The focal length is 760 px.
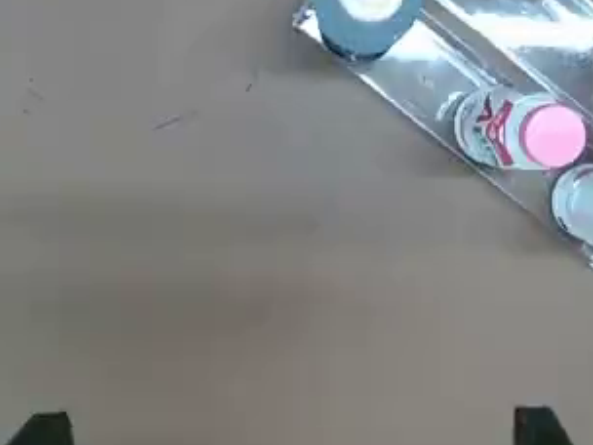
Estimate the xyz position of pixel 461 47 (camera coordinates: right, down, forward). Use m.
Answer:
(0.143, -0.151, 0.637)

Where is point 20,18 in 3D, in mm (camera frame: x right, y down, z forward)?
(-241, -179, 661)

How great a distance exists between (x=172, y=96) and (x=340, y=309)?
0.24m

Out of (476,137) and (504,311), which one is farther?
(504,311)

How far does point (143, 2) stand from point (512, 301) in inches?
16.61

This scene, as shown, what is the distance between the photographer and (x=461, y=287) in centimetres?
68.1

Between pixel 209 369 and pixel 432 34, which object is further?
pixel 209 369

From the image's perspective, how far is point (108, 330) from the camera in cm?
70.1

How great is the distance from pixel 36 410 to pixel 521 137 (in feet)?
1.65

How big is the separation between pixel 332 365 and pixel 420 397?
0.09 metres

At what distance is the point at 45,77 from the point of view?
2.193 feet

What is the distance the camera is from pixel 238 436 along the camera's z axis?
2.334 feet

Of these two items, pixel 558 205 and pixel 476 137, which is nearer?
pixel 476 137

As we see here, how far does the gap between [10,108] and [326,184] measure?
287 millimetres

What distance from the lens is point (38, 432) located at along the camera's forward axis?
0.453 feet

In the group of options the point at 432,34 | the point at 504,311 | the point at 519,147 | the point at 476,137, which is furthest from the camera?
the point at 504,311

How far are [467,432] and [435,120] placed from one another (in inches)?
11.30

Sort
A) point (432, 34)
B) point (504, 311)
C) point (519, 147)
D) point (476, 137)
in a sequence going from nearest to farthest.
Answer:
point (519, 147)
point (476, 137)
point (432, 34)
point (504, 311)

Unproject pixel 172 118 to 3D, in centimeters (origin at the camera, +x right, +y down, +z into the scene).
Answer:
(-10.8, -9.3, 66.9)

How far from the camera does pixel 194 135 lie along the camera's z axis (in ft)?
2.20

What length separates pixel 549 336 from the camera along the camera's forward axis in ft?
2.25

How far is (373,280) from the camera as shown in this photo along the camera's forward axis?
684 millimetres

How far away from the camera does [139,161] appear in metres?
0.68
